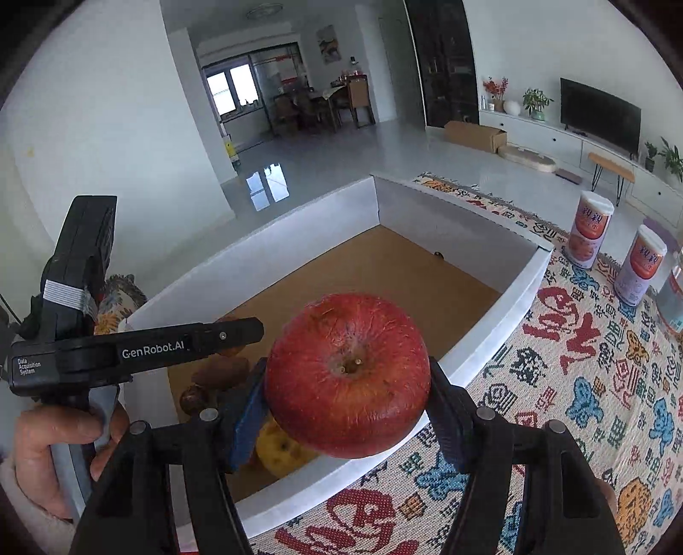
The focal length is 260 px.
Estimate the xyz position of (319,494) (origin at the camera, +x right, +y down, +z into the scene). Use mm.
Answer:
(-20, 152, 156)

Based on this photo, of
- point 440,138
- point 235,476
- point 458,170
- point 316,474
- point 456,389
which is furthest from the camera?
point 440,138

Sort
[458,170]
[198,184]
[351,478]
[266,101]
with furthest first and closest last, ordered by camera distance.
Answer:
[266,101], [458,170], [198,184], [351,478]

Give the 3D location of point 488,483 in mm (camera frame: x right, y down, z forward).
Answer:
(34, 45, 43)

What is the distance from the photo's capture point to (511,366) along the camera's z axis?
243 mm

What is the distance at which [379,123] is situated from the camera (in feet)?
11.723

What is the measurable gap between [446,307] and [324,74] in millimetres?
5344

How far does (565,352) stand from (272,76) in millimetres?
5952

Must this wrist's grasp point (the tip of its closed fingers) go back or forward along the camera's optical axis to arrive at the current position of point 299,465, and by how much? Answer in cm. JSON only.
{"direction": "forward", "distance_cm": 4.6}

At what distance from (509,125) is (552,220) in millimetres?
1473

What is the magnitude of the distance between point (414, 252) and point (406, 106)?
4363 millimetres

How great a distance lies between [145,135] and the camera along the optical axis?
1.111m

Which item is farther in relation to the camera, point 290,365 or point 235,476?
point 235,476

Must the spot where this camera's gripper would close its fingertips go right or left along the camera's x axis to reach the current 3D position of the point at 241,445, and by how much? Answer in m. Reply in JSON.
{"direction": "left", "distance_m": 0.033}

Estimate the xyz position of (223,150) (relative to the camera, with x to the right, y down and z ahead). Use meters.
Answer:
(-1.481, -1.734, 2.594)

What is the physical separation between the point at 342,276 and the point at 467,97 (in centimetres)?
308.1

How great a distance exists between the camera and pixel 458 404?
0.076m

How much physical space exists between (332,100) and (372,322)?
442.9cm

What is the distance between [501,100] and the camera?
6.062 ft

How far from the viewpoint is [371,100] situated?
3348 millimetres

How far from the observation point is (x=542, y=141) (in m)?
1.682

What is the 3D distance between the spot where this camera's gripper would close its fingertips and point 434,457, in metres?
0.160

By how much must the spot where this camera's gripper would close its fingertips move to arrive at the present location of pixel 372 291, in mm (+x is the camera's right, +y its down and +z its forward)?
(35, -39, 223)

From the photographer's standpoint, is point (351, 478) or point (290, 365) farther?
point (351, 478)

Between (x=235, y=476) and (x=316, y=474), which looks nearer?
(x=316, y=474)

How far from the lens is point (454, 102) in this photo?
227.2 centimetres

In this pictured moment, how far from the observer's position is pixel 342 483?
174 mm
